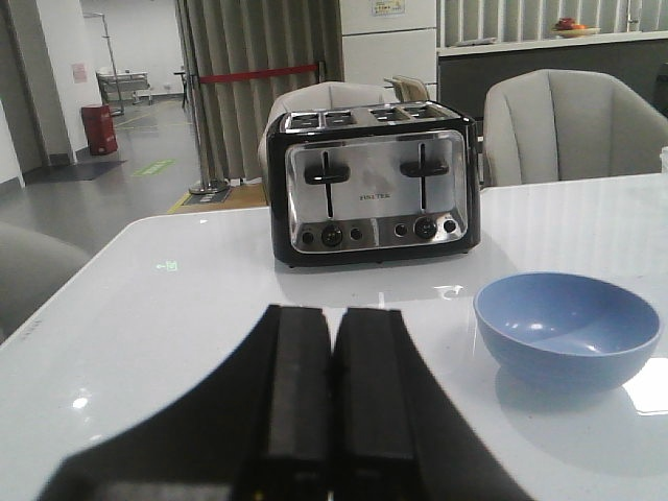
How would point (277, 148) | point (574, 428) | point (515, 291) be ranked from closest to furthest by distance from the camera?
1. point (574, 428)
2. point (515, 291)
3. point (277, 148)

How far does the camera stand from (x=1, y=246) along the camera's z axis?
70.8cm

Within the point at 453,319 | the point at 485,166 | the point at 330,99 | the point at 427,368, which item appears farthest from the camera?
the point at 330,99

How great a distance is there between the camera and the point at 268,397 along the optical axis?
0.272 ft

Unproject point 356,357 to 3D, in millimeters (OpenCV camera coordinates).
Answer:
(4, 24, 94)

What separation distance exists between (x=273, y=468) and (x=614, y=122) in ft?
5.063

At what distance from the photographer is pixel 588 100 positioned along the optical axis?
1.397 m

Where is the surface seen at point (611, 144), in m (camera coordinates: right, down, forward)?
(0.741, -0.222, 1.385)

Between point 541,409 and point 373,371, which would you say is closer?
point 373,371

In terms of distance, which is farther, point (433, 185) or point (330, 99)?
point (330, 99)

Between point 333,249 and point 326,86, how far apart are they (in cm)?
110.5

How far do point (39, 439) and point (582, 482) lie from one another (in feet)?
1.261

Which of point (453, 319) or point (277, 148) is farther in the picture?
point (277, 148)

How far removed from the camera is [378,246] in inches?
24.61

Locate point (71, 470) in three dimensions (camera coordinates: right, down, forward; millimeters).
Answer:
(-31, 29, 61)

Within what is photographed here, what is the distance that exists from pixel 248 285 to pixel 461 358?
0.916 ft

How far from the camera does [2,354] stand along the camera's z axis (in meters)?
0.514

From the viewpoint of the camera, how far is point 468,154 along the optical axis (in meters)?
0.609

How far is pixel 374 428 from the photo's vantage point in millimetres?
77

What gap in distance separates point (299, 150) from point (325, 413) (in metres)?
0.530

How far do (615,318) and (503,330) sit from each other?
89 millimetres

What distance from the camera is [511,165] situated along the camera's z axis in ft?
4.357

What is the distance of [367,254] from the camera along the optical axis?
0.630m
